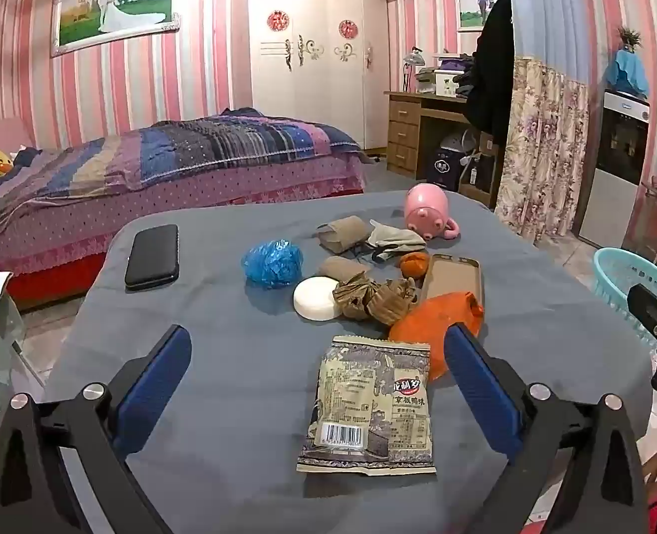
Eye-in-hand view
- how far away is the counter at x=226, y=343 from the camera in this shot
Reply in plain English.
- The distance from the camera to the counter at x=226, y=343 comes out to 29.6 centimetres.
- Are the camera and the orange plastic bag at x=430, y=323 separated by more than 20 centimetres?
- Yep
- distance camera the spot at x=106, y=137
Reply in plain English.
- Judging by eye, the spot at x=106, y=137 is 200.5 centimetres from the camera.
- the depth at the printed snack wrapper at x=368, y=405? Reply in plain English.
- Along the camera's viewing axis, the printed snack wrapper at x=368, y=405 is 21.4 centimetres out.
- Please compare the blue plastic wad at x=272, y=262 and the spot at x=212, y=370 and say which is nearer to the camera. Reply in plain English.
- Of the blue plastic wad at x=272, y=262 and the spot at x=212, y=370, the one in front from the camera's view is the spot at x=212, y=370.
